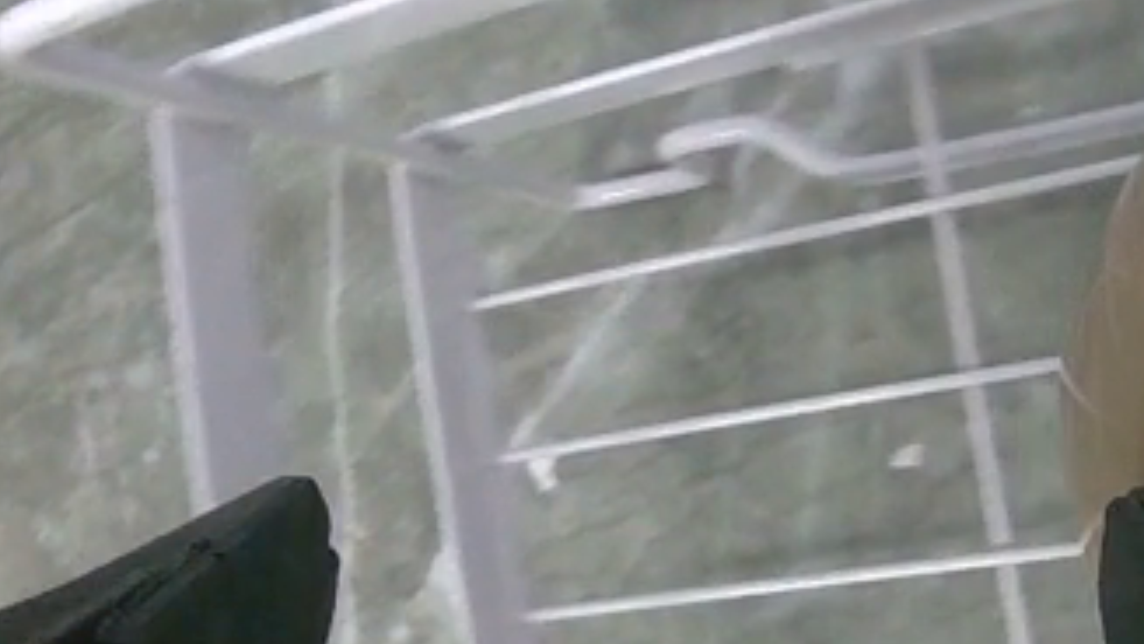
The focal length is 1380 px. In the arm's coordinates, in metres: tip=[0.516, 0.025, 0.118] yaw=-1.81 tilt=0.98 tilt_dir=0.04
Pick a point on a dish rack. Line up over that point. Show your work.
Dish rack: at (232, 92)
Spot straight below the gripper: (979, 464)
Error right in the picture ≈ -0.071 m
Error up in the picture ≈ 0.051 m
Picture right, in the arm's axes = (cos(yaw), sin(yaw)) = (cos(-1.81), sin(-1.81)) = (-0.237, -0.972)
Picture up, in the arm's axes = (-sin(yaw), cos(yaw)) = (0.972, -0.237)
Move = error right × picture right + error up × picture up = -0.071 × (-0.237, -0.972) + 0.051 × (0.972, -0.237) = (0.066, 0.057) m
New position = tip + move = (0.516, 0.025) + (0.066, 0.057) = (0.582, 0.082) m
Length of the move = √(0.066² + 0.057²) = 0.087 m
Lined up before the move (within 0.02 m)? 0.087 ≥ 0.02, so no
